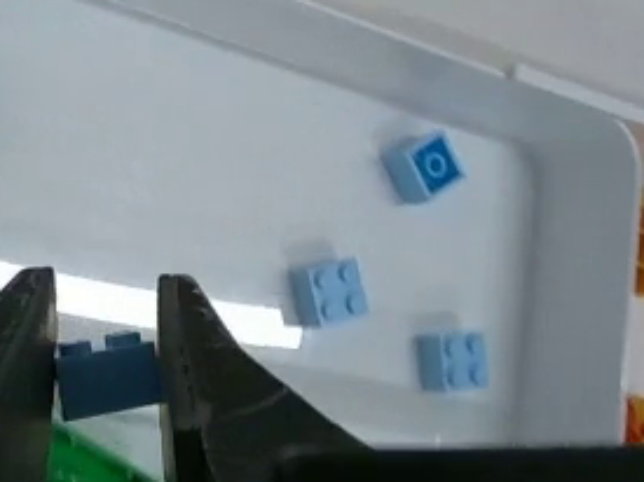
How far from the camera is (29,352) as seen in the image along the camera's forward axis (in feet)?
0.353

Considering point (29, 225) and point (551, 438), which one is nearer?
point (29, 225)

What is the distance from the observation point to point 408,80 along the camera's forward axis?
26.3 cm

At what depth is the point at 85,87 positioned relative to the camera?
0.226 m

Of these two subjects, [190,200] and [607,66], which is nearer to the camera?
[190,200]

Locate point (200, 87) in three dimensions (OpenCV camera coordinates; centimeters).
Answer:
(-3.3, -4.1, 24.4)

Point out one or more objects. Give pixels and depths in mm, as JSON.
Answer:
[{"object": "small blue brick", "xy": [106, 370], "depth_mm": 135}]

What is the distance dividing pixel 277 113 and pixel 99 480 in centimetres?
11.0

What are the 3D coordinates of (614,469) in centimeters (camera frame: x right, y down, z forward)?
(1.1, 0.8, 3.6)

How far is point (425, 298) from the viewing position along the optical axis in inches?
10.95

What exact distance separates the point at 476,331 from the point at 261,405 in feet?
0.662

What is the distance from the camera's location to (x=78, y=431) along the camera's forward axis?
218mm

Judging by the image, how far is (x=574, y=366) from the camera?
0.916ft

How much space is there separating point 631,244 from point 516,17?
0.288 feet

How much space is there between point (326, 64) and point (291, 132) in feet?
0.070

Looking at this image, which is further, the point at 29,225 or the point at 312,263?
the point at 312,263

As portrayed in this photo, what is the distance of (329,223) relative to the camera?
262 mm

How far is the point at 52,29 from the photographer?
222 mm
